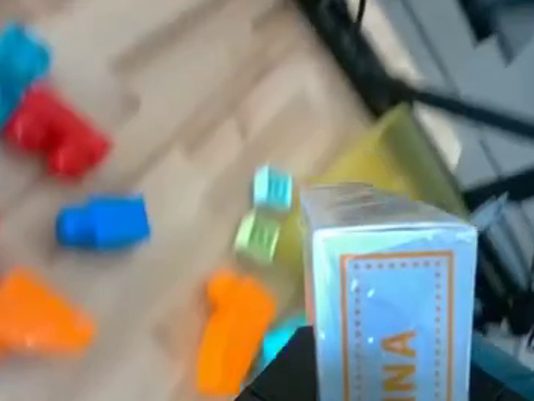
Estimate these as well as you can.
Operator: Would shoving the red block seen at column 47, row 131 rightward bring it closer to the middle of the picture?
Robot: Yes
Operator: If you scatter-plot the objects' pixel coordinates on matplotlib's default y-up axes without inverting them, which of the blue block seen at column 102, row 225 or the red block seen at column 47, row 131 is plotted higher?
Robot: The blue block
